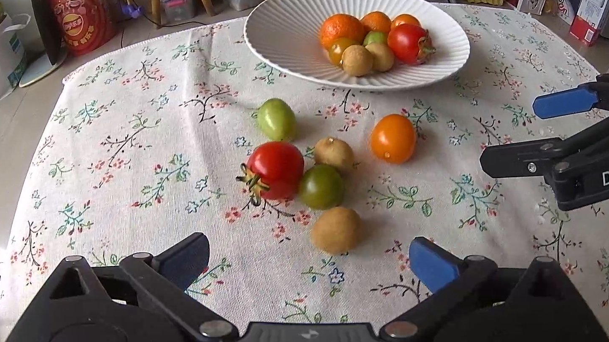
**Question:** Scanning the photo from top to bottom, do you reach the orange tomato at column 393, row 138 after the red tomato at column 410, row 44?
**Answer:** Yes.

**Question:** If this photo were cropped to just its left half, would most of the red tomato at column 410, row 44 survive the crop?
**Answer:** No.

